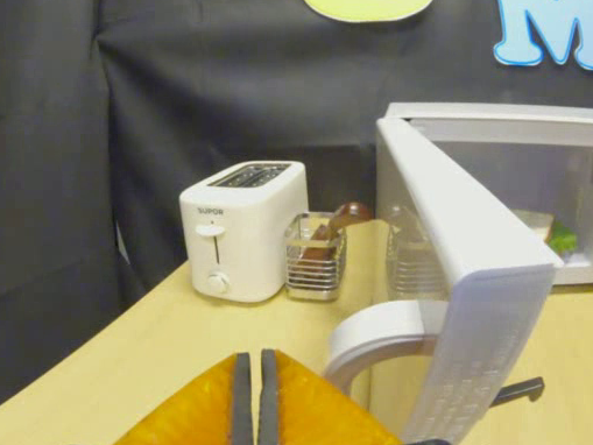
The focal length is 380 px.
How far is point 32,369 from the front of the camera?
60.9 centimetres

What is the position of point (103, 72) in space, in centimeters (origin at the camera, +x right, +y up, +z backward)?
(-47.1, 41.4, -75.7)

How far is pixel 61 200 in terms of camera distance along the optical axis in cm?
69.4

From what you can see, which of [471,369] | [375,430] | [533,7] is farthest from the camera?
[533,7]

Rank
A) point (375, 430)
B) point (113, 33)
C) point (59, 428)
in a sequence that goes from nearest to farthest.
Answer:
point (375, 430) < point (59, 428) < point (113, 33)

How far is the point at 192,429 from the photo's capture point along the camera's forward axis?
9.1cm

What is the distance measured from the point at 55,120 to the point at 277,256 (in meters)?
0.590

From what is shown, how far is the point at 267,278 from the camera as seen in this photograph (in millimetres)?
520

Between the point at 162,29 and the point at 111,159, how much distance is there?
39.4 cm

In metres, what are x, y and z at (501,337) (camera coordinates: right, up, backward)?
(0.071, -0.046, -0.108)

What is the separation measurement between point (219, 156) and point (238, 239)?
41.7cm

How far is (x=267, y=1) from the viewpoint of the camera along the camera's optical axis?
677 mm

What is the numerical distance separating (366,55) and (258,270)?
0.542 meters

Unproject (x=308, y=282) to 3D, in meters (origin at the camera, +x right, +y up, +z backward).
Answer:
(0.018, -0.099, -0.534)

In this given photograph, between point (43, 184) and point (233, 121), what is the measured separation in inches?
17.67

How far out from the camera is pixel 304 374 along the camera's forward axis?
13.2 centimetres

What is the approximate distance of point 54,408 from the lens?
0.296 metres

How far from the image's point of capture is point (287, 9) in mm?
677

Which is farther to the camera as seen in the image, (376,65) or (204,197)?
(376,65)

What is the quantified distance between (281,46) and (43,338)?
899mm

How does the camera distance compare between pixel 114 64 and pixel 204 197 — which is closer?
pixel 204 197

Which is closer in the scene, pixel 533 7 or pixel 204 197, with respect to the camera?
pixel 204 197

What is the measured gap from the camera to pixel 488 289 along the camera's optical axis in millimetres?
100
